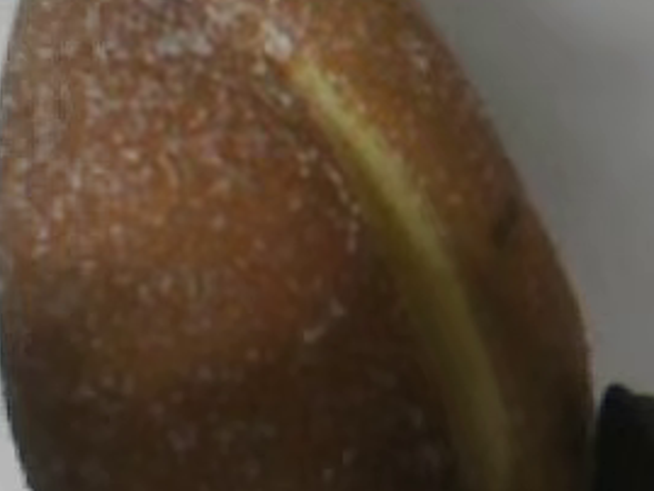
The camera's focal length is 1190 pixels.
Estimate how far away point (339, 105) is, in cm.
11.2
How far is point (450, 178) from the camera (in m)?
0.11
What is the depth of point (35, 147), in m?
0.12
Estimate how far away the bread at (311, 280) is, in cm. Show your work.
True size ≈ 5.9 cm
Edge pixels: (13, 430), (516, 178)
Apparent size = sqrt((516 - 13)^2 + (430 - 178)^2) = 563 px
Depth = focal length * true size / apparent size = 1190 * 5.9 / 563 = 12.5 cm
